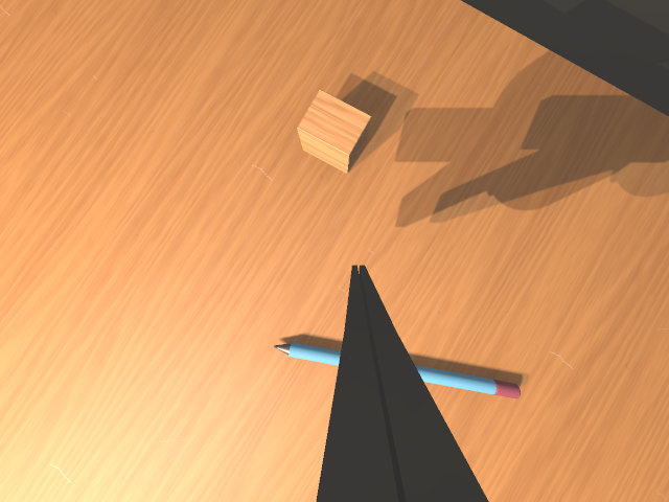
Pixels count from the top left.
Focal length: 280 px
Camera-to-pen near (424, 371) range? Answer in millimeters.
160
I'd like the distance from the camera to the surface at (147, 3). Answer in millimeters.
189
Tell me if the block near (333, 131) is nearer to the camera than 110 mm. Answer yes or no.
no
So how far is the block near (333, 131) from the surface at (646, 199)? Answer in millimeters.
199
